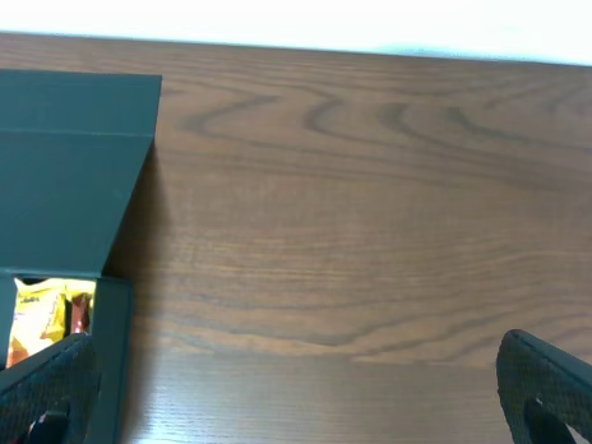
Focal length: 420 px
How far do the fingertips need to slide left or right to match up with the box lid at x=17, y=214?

0.260 metres left

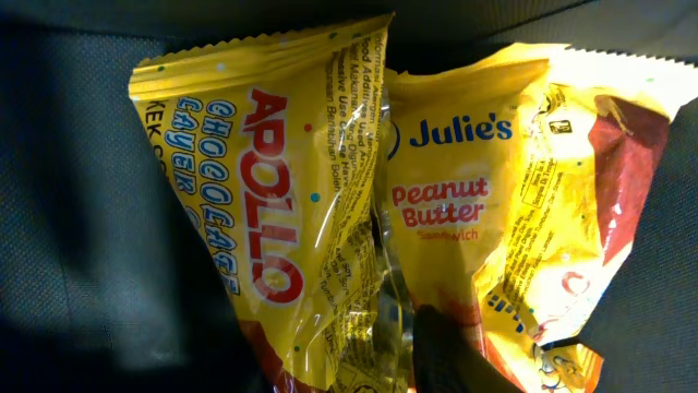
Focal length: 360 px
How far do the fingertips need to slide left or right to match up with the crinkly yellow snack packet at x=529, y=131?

0.044 metres right

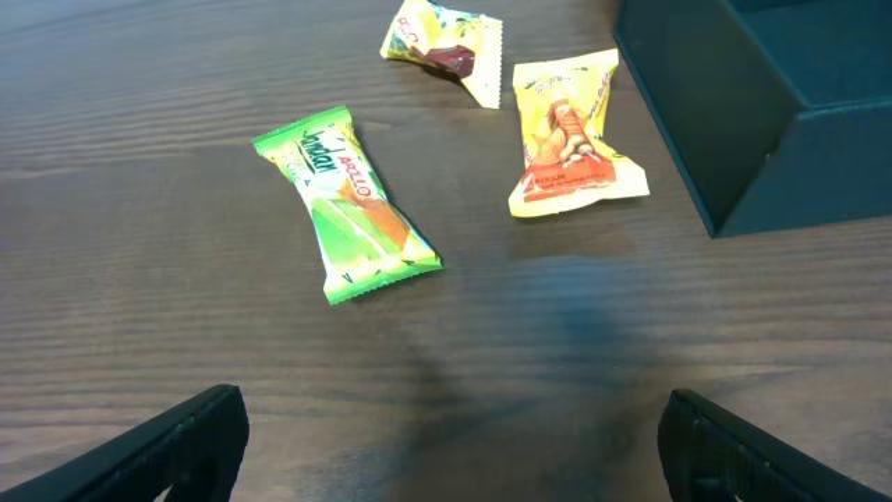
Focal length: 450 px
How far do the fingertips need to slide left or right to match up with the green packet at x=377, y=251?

0.033 metres left

